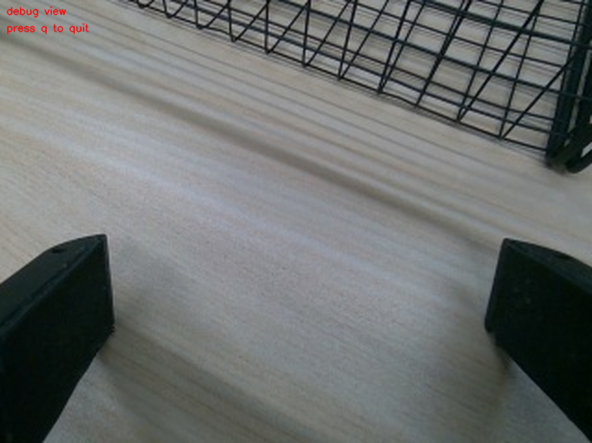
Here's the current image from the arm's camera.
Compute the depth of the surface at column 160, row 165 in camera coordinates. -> roughly 0.114 metres
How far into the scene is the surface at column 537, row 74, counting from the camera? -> roughly 0.144 metres
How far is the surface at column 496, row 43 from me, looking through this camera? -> roughly 0.148 metres
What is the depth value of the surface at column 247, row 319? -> roughly 0.096 metres
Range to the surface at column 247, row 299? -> roughly 0.098 metres
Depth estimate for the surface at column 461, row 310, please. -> roughly 0.102 metres
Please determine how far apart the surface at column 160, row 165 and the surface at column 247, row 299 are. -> roughly 0.048 metres
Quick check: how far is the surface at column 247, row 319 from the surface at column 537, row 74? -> roughly 0.128 metres
